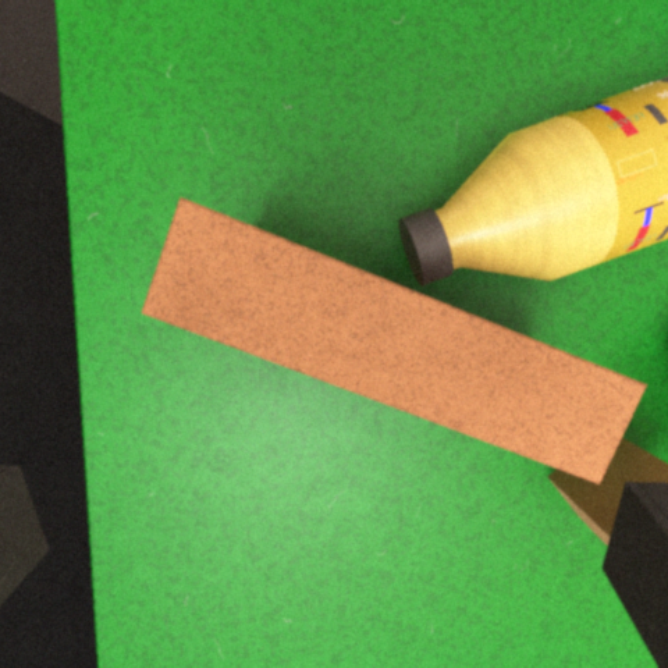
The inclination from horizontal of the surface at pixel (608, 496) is 90°.
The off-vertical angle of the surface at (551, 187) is 61°.
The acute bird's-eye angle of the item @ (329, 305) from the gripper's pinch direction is 21°.
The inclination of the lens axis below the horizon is 82°.
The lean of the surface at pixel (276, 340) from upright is 90°.
